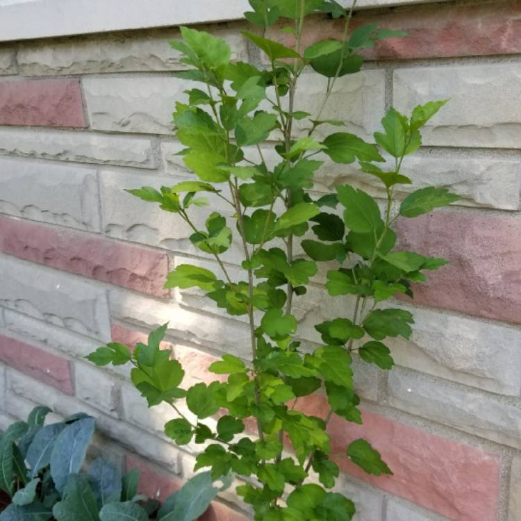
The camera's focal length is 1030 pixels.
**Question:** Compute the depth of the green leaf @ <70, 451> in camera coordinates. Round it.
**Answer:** Approximately 1.8 m.

